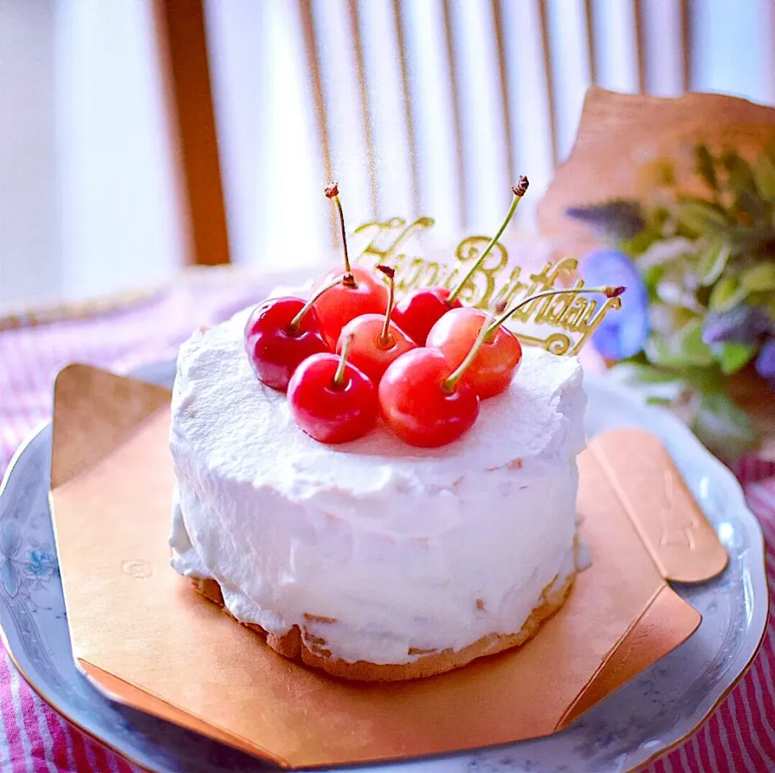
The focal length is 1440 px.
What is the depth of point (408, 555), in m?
0.364
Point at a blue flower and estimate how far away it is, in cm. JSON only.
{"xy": [632, 311], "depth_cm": 48.9}
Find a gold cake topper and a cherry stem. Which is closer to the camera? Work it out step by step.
Gold cake topper: at (493, 285), depth ≈ 42.8 cm
Cherry stem: at (508, 314), depth ≈ 36.3 cm
Comparison: 36.3 < 42.8
Answer: cherry stem
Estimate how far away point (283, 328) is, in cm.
38.3
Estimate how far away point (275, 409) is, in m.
0.386
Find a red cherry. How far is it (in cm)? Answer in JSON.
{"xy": [350, 289], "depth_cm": 39.9}
